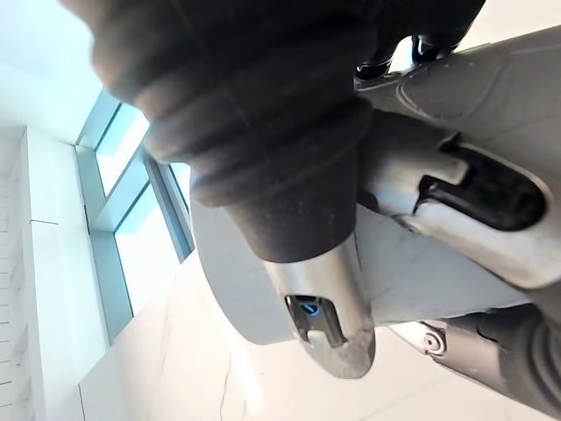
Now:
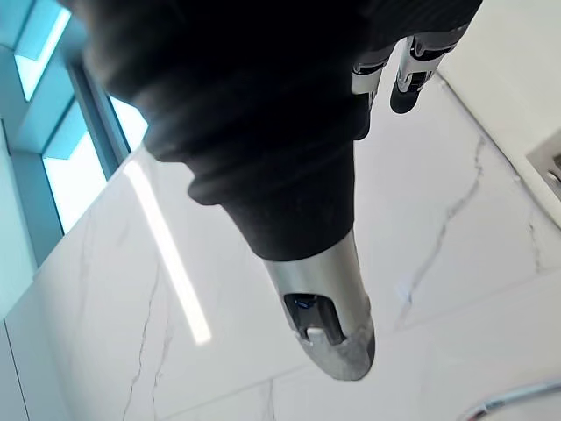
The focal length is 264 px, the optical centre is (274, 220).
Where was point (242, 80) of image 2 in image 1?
on the gripper
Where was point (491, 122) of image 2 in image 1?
hidden
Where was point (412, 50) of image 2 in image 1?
on the gripper
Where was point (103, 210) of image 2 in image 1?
[190, 273]
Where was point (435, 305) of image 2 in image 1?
hidden
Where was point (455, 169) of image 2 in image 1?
hidden
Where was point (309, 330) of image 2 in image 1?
on the gripper
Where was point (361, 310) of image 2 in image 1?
on the gripper
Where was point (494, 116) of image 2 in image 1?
hidden
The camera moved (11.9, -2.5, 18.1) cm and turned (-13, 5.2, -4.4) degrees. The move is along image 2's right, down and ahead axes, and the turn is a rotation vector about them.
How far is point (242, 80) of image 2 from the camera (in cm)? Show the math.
Same point in image 1: it moves with the camera, so can't triangulate
Estimated depth ≈ 4.5 cm
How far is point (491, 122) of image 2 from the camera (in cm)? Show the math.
Same point in image 1: hidden, so can't triangulate
Estimated depth ≈ 38.8 cm
